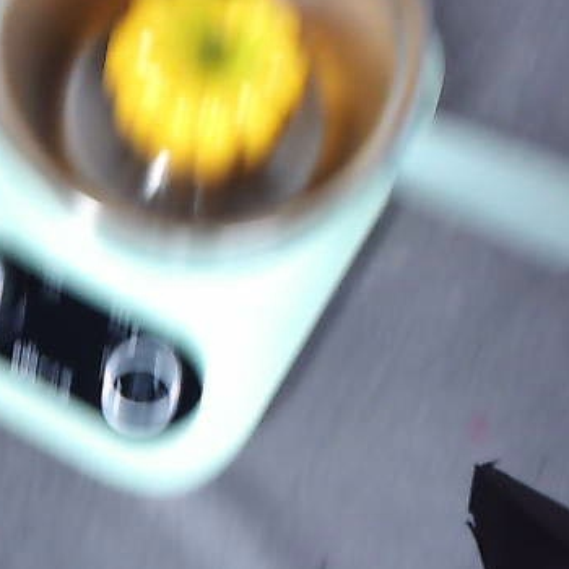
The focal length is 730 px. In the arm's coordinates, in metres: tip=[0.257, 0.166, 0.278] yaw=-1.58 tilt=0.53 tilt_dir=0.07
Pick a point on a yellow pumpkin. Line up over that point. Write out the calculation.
Yellow pumpkin: at (205, 69)
Going straight down, the gripper lands at: (218, 454)
Offset right in the image ≈ -0.005 m
Offset up in the image ≈ 0.147 m
Image right, in the arm's axes = (cos(yaw), sin(yaw)) = (cos(-1.58), sin(-1.58)) = (-0.009, -1.000)
Image up, in the arm's axes = (-sin(yaw), cos(yaw)) = (1.000, -0.009)
Move = offset right * image right + offset up * image up = -0.005 * (-0.009, -1.000) + 0.147 * (1.000, -0.009) = (0.147, 0.004) m
Target = tip + move = (0.257, 0.166) + (0.147, 0.004) = (0.404, 0.170) m
Length of the move = sqrt(0.147^2 + 0.004^2) = 0.147 m
Lined up already (within 0.02 m)? 0.147 >= 0.02, so no
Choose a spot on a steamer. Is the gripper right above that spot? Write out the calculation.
Steamer: at (407, 125)
Going straight down, the gripper lands at: (218, 454)
Offset right in the image ≈ 0.063 m
Offset up in the image ≈ 0.112 m
Image right, in the arm's axes = (cos(yaw), sin(yaw)) = (cos(-1.58), sin(-1.58)) = (-0.009, -1.000)
Image up, in the arm's axes = (-sin(yaw), cos(yaw)) = (1.000, -0.009)
Move = offset right * image right + offset up * image up = 0.063 * (-0.009, -1.000) + 0.112 * (1.000, -0.009) = (0.111, -0.064) m
Target = tip + move = (0.257, 0.166) + (0.111, -0.064) = (0.368, 0.102) m
Length of the move = sqrt(0.111^2 + (-0.064)^2) = 0.128 m
Lined up (within 0.02 m)? 0.128 >= 0.02, so no
